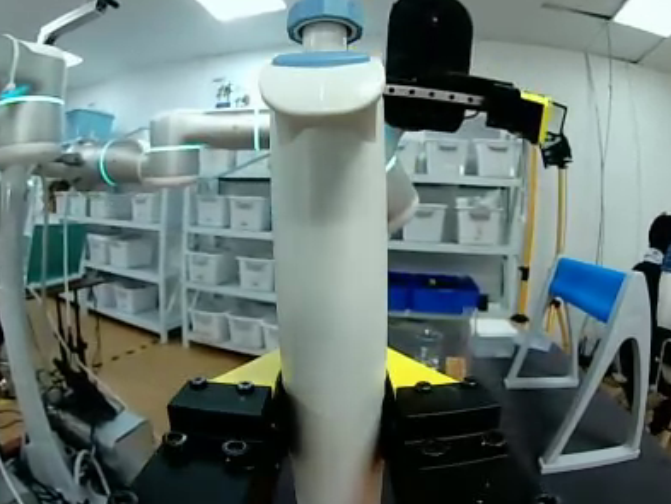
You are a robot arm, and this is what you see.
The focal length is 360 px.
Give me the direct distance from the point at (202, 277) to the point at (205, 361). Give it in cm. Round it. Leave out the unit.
62
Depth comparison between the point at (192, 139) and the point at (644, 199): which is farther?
point at (644, 199)
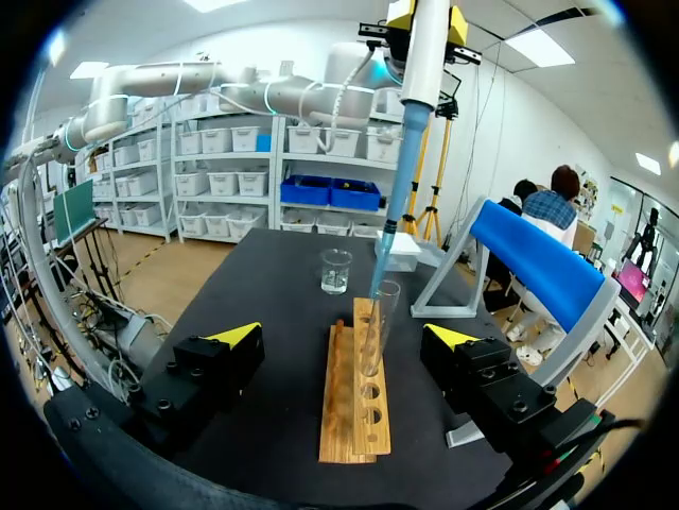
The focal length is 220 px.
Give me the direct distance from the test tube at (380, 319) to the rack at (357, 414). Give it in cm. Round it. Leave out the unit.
11
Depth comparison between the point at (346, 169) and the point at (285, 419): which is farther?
point at (346, 169)
